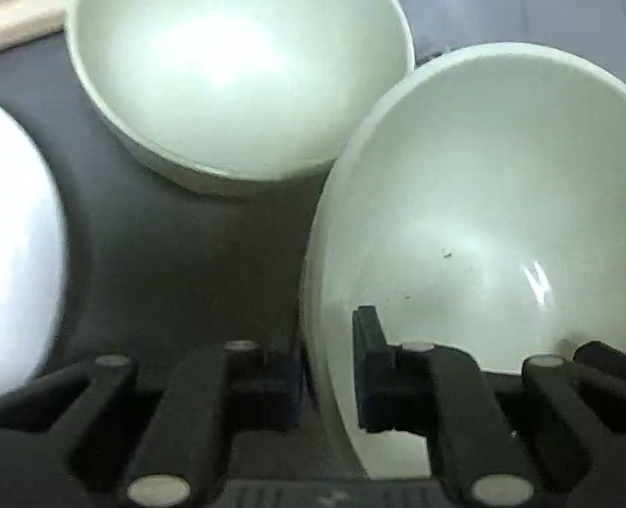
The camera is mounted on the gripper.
Can you tell how far pixel (22, 457) is from the camera? The camera sees pixel (22, 457) at a depth of 6.5 centimeters.
Between pixel (232, 77) and pixel (26, 19), what's closest to the camera? Of the two, pixel (232, 77) and pixel (26, 19), the one nearest the camera is pixel (26, 19).
At what distance from the camera does pixel (423, 314) appear? Along the camera's viewing axis, pixel (423, 314) is 20.8 centimeters out.
distance from camera to pixel (142, 38)? Pixel (142, 38) appears at a camera distance of 27.1 centimeters.
What's the depth of pixel (221, 259) in this frame? The distance between the camera and pixel (221, 259) comes out to 28.1 centimeters.
